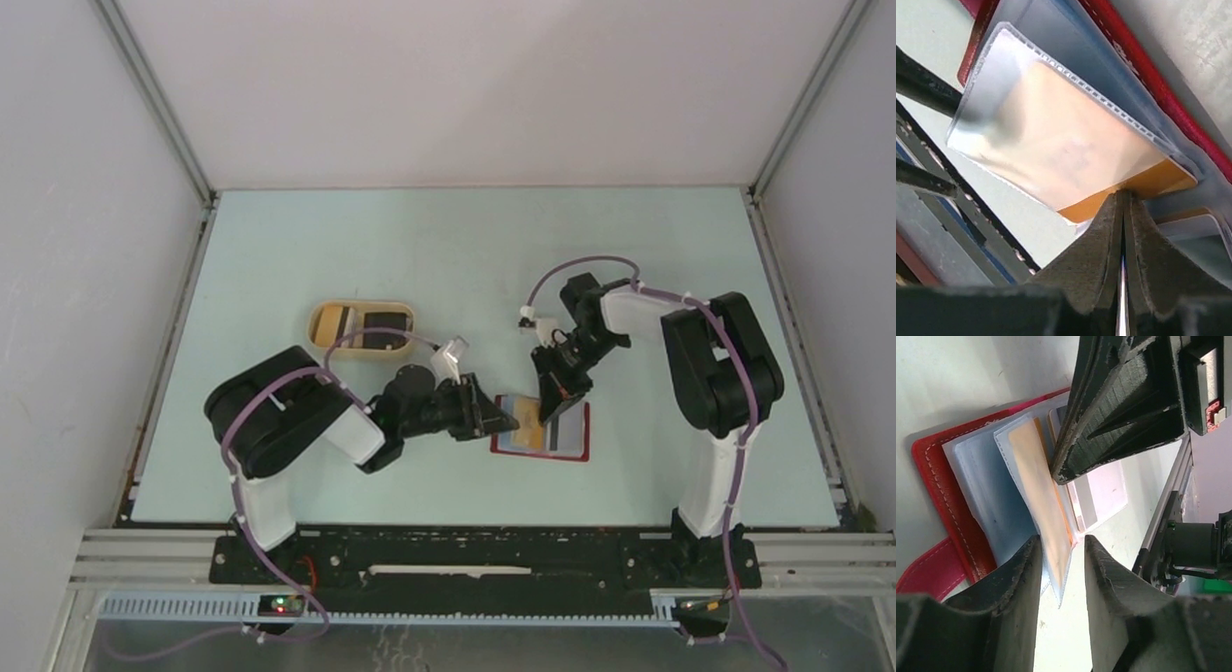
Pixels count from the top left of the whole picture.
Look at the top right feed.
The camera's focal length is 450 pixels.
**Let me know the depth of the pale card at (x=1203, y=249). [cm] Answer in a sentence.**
In camera coordinates, the pale card at (x=1203, y=249) has a depth of 12.2 cm.

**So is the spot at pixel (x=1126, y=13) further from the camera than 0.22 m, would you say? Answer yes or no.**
no

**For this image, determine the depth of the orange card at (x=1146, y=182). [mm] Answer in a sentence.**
From where the picture was taken, the orange card at (x=1146, y=182) is about 131 mm away.

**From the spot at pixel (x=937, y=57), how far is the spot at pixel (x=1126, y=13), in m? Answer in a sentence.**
The estimated distance from the spot at pixel (x=1126, y=13) to the spot at pixel (x=937, y=57) is 0.130 m.

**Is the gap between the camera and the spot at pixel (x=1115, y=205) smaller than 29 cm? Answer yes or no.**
yes

